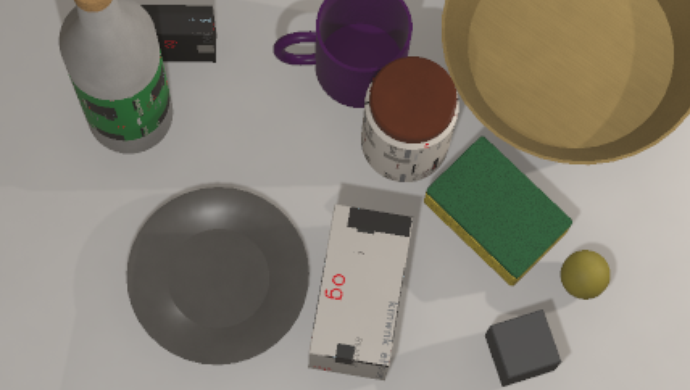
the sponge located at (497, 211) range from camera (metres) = 1.51
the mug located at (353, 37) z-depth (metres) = 1.58
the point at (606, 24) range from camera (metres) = 1.59
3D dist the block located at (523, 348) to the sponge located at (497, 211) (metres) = 0.12
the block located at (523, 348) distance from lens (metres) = 1.47
